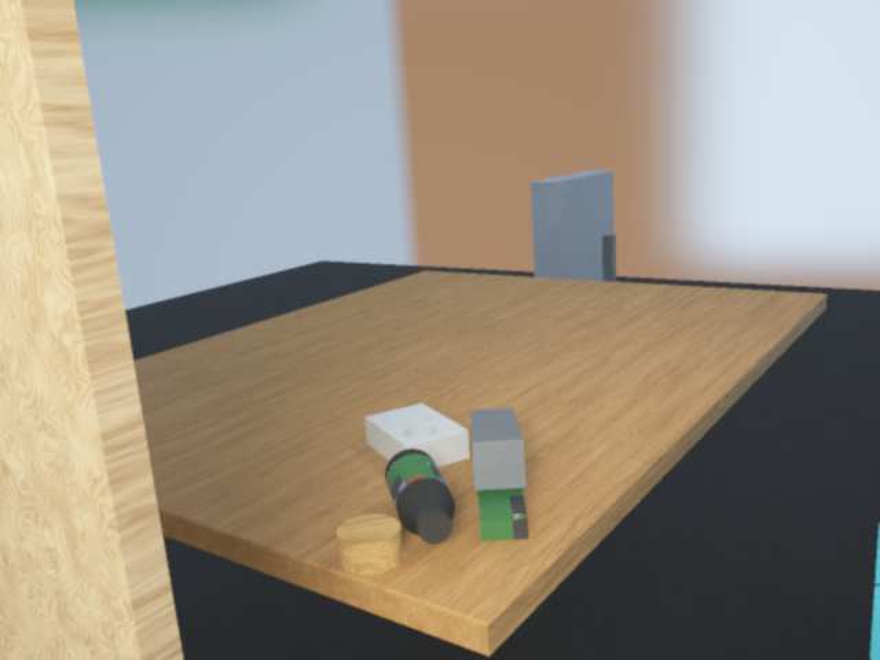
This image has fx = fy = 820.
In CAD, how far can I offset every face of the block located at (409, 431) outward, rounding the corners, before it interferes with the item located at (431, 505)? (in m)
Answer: 0.054 meters.
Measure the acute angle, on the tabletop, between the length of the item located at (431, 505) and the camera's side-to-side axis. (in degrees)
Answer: 78 degrees.
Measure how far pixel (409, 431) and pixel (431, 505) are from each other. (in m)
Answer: 0.216 meters.
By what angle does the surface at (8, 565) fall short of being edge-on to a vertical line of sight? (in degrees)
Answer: 0 degrees.
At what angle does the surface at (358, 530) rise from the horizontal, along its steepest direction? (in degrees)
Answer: 0 degrees.
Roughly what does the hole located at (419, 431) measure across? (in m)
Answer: 0.038 meters.
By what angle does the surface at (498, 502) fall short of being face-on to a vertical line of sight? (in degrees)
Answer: 0 degrees.
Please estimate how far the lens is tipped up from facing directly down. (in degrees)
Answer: 76 degrees.
